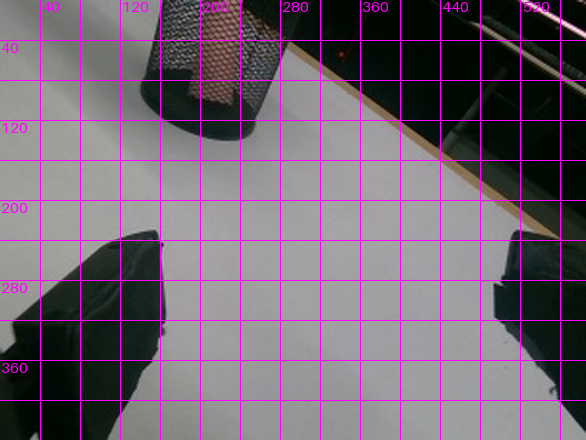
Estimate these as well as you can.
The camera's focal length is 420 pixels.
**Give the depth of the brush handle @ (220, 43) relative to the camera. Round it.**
24cm

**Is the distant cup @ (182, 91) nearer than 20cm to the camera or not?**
no

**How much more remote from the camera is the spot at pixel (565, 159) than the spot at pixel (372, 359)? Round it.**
133cm

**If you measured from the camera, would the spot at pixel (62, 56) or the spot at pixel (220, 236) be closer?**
the spot at pixel (220, 236)

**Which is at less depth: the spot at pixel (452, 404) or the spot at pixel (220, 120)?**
the spot at pixel (452, 404)

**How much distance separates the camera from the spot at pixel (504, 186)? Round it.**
165cm

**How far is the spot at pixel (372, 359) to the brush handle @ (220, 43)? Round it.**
19cm

